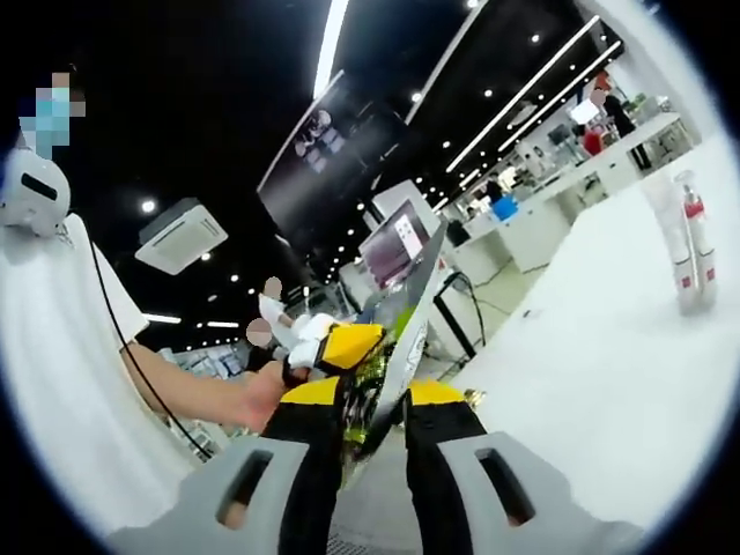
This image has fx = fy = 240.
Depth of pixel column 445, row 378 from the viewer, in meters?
1.835 meters
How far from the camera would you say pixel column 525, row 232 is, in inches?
97.5 inches
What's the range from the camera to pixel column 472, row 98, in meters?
3.168 meters
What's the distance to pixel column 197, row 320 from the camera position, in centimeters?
444.1 centimeters
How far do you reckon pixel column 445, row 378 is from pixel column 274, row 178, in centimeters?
187.2 centimeters
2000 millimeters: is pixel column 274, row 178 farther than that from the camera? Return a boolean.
False
